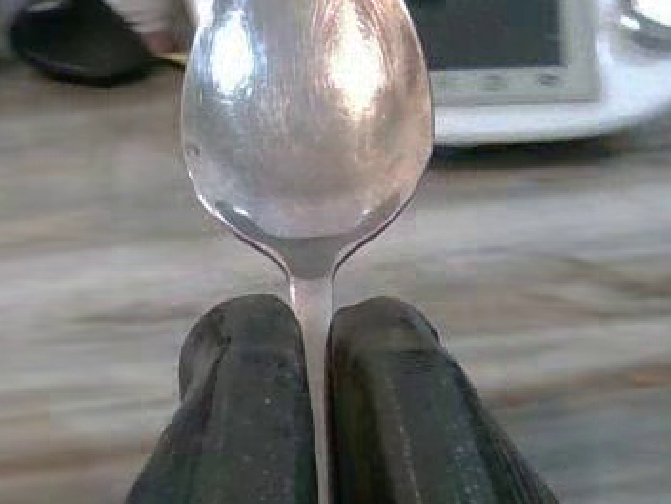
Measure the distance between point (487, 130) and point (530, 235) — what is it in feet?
0.234

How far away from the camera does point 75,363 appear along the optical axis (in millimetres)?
249

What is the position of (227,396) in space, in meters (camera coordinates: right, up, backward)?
(-0.010, -0.013, -0.071)

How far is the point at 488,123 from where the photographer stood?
1.258ft

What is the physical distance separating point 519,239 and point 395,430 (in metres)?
0.273

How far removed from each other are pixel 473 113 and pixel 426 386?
0.326 metres

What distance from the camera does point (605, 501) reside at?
202 mm

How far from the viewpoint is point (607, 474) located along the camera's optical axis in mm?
210

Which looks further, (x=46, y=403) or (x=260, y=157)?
(x=46, y=403)

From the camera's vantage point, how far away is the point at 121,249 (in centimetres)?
32.3

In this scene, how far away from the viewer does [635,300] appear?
0.950 feet

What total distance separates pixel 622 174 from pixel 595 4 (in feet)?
0.272

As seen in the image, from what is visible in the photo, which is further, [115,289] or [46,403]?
[115,289]

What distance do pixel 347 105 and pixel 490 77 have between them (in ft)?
0.919

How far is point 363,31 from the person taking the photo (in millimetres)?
128

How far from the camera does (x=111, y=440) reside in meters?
0.216

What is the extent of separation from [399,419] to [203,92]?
0.078 metres

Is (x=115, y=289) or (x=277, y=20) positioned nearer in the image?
(x=277, y=20)

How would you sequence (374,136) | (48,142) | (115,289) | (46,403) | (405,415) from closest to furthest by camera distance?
(405,415), (374,136), (46,403), (115,289), (48,142)

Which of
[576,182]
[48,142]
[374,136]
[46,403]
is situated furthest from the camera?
[48,142]

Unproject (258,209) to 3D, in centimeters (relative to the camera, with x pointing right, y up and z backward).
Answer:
(-1.2, 0.7, -12.3)

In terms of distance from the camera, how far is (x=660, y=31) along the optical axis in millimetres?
386

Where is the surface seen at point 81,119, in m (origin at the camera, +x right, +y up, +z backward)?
(-0.163, 0.085, -0.485)
